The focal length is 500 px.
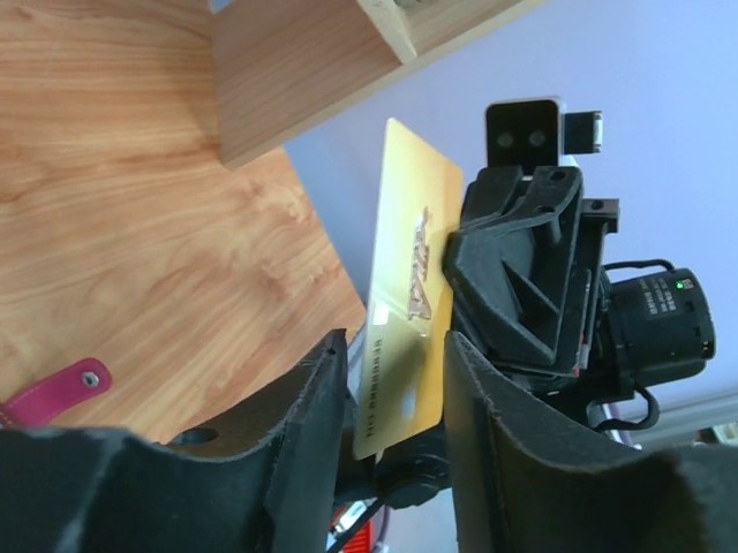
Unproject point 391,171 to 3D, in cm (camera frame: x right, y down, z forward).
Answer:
(0.6, -2.7, 12.8)

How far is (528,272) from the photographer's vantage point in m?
0.213

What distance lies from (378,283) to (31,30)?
14.56 inches

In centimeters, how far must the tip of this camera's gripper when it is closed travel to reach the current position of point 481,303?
3.7

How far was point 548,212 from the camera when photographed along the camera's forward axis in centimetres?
21.1

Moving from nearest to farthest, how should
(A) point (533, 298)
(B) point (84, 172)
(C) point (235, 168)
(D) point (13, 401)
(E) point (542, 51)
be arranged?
(A) point (533, 298) < (D) point (13, 401) < (B) point (84, 172) < (C) point (235, 168) < (E) point (542, 51)

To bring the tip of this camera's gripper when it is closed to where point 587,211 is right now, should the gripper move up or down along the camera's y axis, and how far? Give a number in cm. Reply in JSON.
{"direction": "up", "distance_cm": 5.1}

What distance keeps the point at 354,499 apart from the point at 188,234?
259 millimetres

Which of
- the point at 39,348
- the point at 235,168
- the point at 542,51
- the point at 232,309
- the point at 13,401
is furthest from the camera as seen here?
the point at 542,51

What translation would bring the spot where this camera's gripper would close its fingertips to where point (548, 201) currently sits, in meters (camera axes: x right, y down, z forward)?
(0.072, -0.052, 0.066)

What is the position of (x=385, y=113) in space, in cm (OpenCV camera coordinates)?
(2.1, -20.1, 61.5)

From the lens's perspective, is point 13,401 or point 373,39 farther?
point 373,39

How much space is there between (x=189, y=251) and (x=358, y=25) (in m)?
0.250

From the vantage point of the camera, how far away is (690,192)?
1.874 ft

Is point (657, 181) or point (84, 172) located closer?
point (84, 172)

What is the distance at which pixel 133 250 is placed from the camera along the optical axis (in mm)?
365

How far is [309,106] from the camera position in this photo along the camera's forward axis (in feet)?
1.517

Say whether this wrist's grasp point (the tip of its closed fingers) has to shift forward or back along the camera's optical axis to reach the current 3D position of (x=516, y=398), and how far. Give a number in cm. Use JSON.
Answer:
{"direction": "back", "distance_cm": 5.7}

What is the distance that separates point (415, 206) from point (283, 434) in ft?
0.268

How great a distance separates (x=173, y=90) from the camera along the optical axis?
0.470 m

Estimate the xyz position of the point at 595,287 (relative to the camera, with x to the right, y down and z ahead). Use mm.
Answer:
(105, 5, 225)

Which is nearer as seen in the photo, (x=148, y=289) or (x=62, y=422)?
(x=62, y=422)

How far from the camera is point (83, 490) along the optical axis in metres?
0.032

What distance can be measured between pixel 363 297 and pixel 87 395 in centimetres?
44.8

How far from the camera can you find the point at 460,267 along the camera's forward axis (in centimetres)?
15.2

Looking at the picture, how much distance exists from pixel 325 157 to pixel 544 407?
600mm

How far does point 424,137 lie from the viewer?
61.3cm
